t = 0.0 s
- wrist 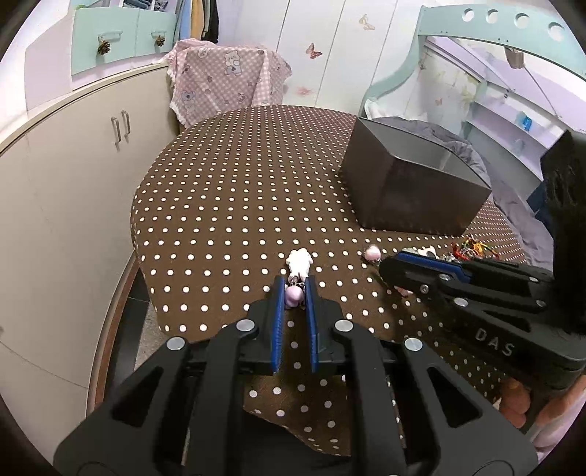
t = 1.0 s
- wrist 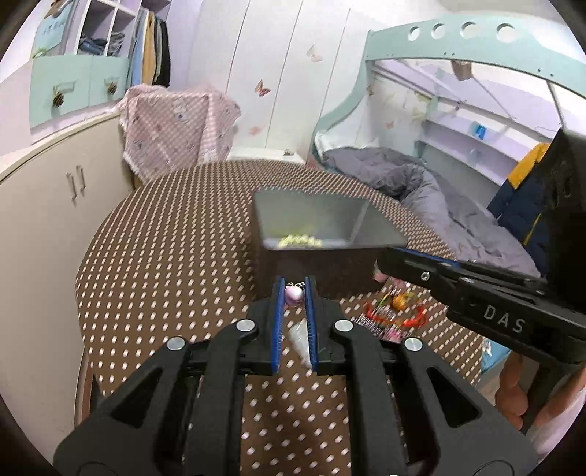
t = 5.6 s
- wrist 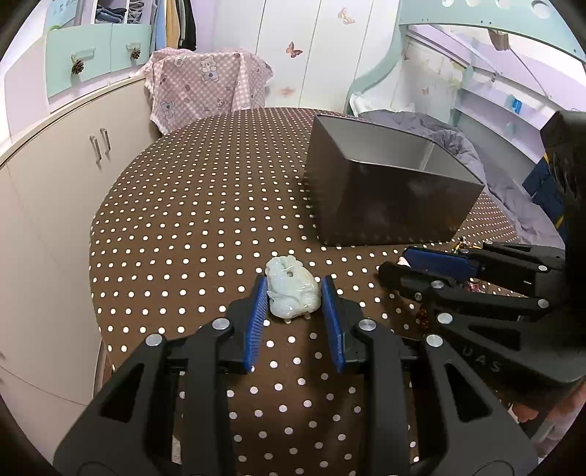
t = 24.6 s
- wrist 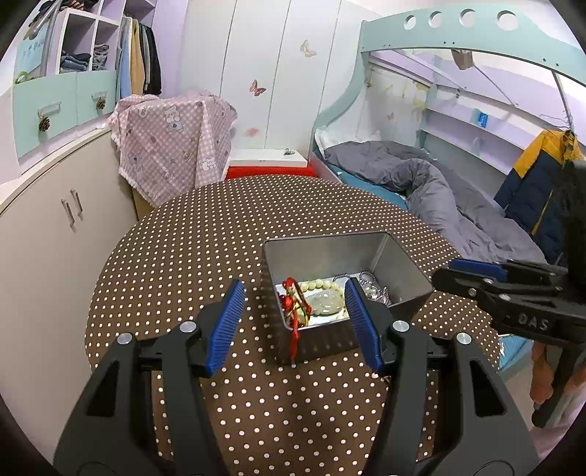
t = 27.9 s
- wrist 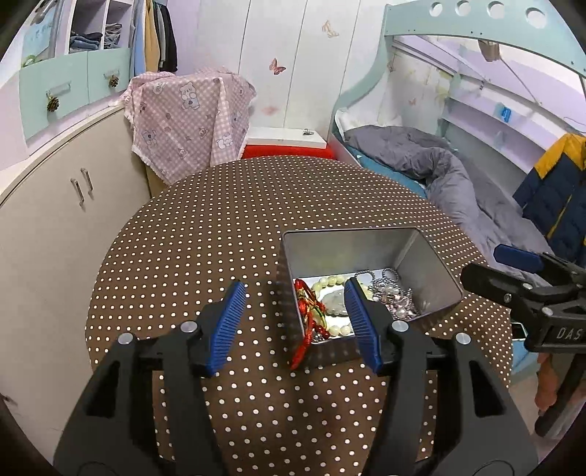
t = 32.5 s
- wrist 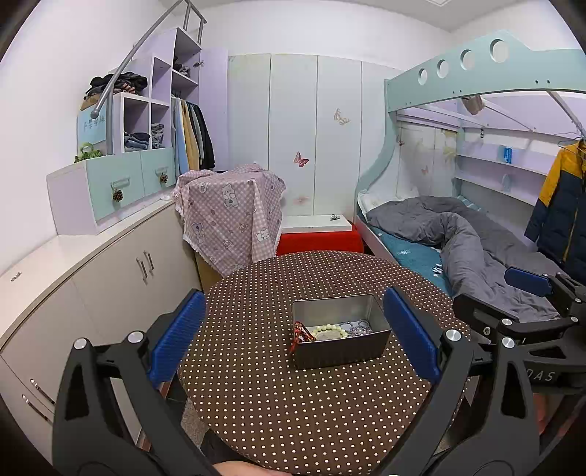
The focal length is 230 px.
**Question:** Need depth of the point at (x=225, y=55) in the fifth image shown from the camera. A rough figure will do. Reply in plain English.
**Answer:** The point at (x=225, y=55) in the fifth image shown sits 1199 millimeters from the camera.

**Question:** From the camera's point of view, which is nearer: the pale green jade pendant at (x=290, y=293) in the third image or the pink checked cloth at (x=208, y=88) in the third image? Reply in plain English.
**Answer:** Looking at the pale green jade pendant at (x=290, y=293) in the third image and the pink checked cloth at (x=208, y=88) in the third image, the camera sits closer to the pale green jade pendant.

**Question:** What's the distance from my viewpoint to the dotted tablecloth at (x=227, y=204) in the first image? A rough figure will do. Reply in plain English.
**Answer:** In camera coordinates, the dotted tablecloth at (x=227, y=204) in the first image has a depth of 173 millimeters.

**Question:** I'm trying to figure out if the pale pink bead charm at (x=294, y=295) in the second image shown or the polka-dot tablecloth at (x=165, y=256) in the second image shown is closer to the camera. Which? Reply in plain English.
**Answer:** Of the two, the pale pink bead charm at (x=294, y=295) in the second image shown and the polka-dot tablecloth at (x=165, y=256) in the second image shown, the one nearest the camera is the pale pink bead charm.

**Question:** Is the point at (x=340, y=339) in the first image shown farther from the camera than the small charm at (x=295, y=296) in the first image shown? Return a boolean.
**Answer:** False

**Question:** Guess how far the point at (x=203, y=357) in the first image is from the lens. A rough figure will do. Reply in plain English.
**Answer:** From the lens, the point at (x=203, y=357) in the first image is about 63 millimeters away.

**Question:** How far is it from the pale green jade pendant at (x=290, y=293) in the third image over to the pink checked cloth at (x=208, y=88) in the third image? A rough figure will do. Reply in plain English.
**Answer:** As the crow flies, the pale green jade pendant at (x=290, y=293) in the third image to the pink checked cloth at (x=208, y=88) in the third image is 1060 millimeters.

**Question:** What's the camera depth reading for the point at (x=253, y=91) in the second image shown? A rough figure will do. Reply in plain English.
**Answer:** The point at (x=253, y=91) in the second image shown is at a depth of 1490 millimeters.

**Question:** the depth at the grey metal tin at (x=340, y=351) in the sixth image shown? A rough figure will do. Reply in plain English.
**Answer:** Measured from the camera, the grey metal tin at (x=340, y=351) in the sixth image shown is 281 millimeters away.

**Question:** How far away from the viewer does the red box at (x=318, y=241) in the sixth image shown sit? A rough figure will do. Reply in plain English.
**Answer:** Relative to the camera, the red box at (x=318, y=241) in the sixth image shown sits at a depth of 1701 millimeters.

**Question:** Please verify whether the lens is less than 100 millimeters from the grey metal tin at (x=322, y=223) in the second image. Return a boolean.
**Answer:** False

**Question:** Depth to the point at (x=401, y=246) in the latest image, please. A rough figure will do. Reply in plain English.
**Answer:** The point at (x=401, y=246) in the latest image has a depth from the camera of 1276 millimeters.

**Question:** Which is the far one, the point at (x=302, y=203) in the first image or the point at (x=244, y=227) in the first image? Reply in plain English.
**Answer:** Between the point at (x=302, y=203) in the first image and the point at (x=244, y=227) in the first image, the one lying at greater depth is the point at (x=302, y=203) in the first image.

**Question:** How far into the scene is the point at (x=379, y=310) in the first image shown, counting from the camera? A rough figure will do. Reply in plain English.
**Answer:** Along the camera's viewing axis, the point at (x=379, y=310) in the first image shown is 130 millimeters out.

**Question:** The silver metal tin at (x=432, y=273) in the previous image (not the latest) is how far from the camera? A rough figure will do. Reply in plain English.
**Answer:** The silver metal tin at (x=432, y=273) in the previous image (not the latest) has a depth from the camera of 185 millimeters.

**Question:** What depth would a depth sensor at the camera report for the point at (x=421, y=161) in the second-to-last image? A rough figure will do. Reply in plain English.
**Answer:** From where the picture was taken, the point at (x=421, y=161) in the second-to-last image is about 1092 millimeters away.

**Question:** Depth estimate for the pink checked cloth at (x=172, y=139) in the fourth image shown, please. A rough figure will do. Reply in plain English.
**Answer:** The range from the camera to the pink checked cloth at (x=172, y=139) in the fourth image shown is 871 millimeters.

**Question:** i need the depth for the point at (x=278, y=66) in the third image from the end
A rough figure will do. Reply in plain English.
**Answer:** From where the picture was taken, the point at (x=278, y=66) in the third image from the end is about 1368 millimeters away.

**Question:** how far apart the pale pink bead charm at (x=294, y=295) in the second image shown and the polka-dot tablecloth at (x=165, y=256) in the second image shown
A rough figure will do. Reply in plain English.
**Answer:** The real-world distance between the pale pink bead charm at (x=294, y=295) in the second image shown and the polka-dot tablecloth at (x=165, y=256) in the second image shown is approximately 166 millimeters.

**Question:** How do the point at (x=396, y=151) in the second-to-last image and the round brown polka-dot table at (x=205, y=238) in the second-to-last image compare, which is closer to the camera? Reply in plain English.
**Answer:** Looking at the point at (x=396, y=151) in the second-to-last image and the round brown polka-dot table at (x=205, y=238) in the second-to-last image, what sits nearer the lens is the round brown polka-dot table at (x=205, y=238) in the second-to-last image.

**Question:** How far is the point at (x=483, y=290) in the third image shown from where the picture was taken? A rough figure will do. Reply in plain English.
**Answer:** The point at (x=483, y=290) in the third image shown lies at roughly 142 millimeters from the camera.

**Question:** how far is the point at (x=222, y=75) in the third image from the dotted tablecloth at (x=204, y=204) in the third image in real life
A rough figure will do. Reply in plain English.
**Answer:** The direct distance between the dotted tablecloth at (x=204, y=204) in the third image and the point at (x=222, y=75) in the third image works out to 952 millimeters.

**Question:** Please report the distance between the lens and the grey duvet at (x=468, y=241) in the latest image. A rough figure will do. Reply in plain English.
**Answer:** The range from the camera to the grey duvet at (x=468, y=241) in the latest image is 868 millimeters.

